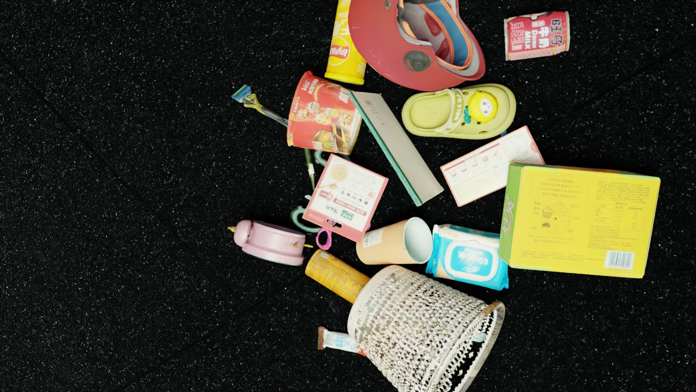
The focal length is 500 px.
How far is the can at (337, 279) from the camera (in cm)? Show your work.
Edges: (309, 258), (360, 290)
True size parallel to the image plane: about 11.2 cm
Size in the image = sqrt((360 - 309)^2 + (290 - 258)^2) = 60 px
Depth = focal length * true size / size in the image = 500 * 11.2 / 60 = 93.3 cm
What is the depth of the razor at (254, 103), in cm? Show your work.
Edges: (237, 90), (288, 124)
True size parallel to the image plane: about 11.8 cm
Size in the image = sqrt((288 - 237)^2 + (124 - 90)^2) = 61 px
Depth = focal length * true size / size in the image = 500 * 11.8 / 61 = 96.7 cm
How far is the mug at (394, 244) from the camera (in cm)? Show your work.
Edges: (356, 244), (432, 242)
True size parallel to the image plane: about 13.4 cm
Size in the image = sqrt((432 - 356)^2 + (244 - 242)^2) = 76 px
Depth = focal length * true size / size in the image = 500 * 13.4 / 76 = 88.2 cm
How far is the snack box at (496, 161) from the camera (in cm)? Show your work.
Edges: (449, 187), (536, 144)
True size parallel to the image plane: about 16.4 cm
Size in the image = sqrt((536 - 449)^2 + (187 - 144)^2) = 97 px
Depth = focal length * true size / size in the image = 500 * 16.4 / 97 = 84.5 cm
